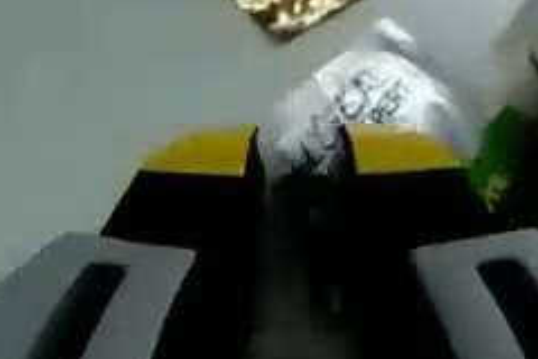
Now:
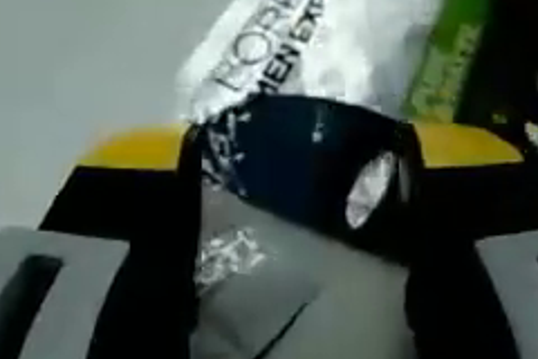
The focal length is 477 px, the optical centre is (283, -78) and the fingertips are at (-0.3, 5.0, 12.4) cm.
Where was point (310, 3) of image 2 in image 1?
[369, 116]
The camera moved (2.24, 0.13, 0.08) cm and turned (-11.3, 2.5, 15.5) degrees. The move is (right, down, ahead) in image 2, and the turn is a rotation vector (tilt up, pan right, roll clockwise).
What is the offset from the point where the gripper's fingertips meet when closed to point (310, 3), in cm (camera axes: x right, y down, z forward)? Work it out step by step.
In image 1: (369, 116)
Lens distortion: too large to triangulate
Depth ≈ 16.1 cm
Right of the camera = (x − centre x) × depth ÷ focal length = (310 − 283) × 16.1 ÷ 477 = 0.9 cm
Down from the camera = (y − centre y) × depth ÷ focal length = (3 − (-78)) × 16.1 ÷ 477 = 2.7 cm
Offset = (right, down, depth) − fingertips = (0.9, 2.7, 16.1) − (-0.3, 5.0, 12.4) = (1.2, -2.3, 3.7) cm
If I closed now, would that point be between the fingertips? no
